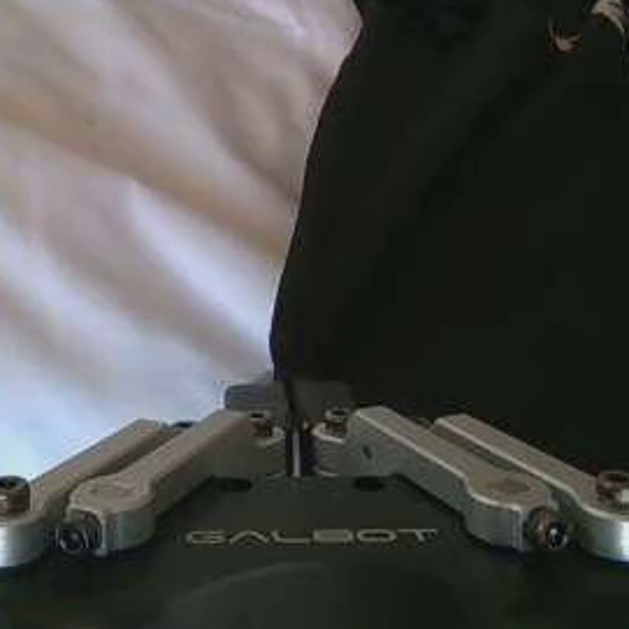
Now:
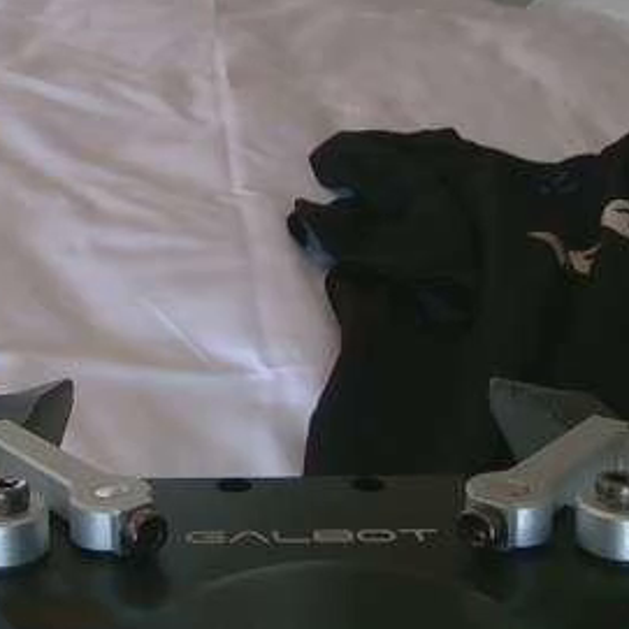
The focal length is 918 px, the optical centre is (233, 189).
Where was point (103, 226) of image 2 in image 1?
out of view
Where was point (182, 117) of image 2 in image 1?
out of view
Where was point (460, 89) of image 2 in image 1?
out of view
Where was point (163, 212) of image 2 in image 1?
out of view
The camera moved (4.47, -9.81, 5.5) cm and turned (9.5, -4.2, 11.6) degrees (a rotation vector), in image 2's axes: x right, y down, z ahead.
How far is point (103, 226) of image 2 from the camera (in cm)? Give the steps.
Same point in image 1: out of view, so can't triangulate
Depth by eye: about 54.7 cm
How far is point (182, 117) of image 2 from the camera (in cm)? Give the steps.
Same point in image 1: out of view, so can't triangulate
Depth by eye: about 75.9 cm
